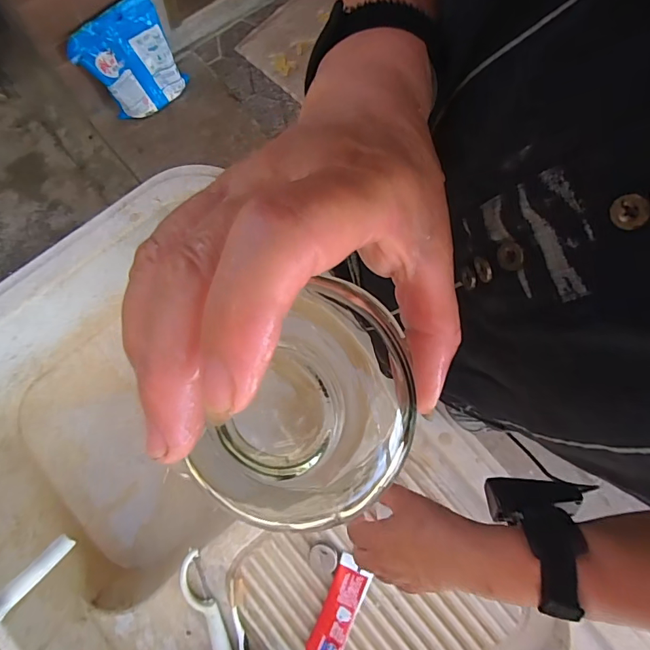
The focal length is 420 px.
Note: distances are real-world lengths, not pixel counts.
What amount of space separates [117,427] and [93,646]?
0.886ft

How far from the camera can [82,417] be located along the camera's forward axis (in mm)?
655

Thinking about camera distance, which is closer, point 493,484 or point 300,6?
point 493,484

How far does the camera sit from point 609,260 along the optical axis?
18.3cm

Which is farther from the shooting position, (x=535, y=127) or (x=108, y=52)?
(x=108, y=52)

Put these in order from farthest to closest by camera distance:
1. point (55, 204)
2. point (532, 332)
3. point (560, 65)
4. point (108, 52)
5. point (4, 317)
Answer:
point (55, 204)
point (108, 52)
point (4, 317)
point (532, 332)
point (560, 65)

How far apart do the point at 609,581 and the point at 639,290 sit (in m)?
0.24

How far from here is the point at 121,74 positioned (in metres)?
1.11

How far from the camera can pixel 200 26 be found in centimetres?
126.6

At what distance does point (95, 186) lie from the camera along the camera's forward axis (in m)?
1.27

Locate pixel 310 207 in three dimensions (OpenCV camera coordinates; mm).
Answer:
(-3, -26, 85)

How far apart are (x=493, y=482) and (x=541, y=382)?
214 millimetres

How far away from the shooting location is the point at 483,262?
8.69 inches

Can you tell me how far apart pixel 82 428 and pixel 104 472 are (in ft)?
0.25

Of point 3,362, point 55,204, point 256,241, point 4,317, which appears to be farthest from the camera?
point 55,204

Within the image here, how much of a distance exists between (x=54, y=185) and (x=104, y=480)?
1067 millimetres

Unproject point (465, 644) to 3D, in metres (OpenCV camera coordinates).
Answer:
(0.159, 0.363, 0.542)

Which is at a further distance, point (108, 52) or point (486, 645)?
point (108, 52)

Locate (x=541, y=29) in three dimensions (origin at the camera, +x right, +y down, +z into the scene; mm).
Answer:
(91, -127, 171)

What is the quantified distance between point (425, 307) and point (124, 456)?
66.6 cm

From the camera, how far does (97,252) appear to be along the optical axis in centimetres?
48.4

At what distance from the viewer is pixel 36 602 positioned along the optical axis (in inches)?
18.98

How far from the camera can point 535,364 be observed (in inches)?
8.51
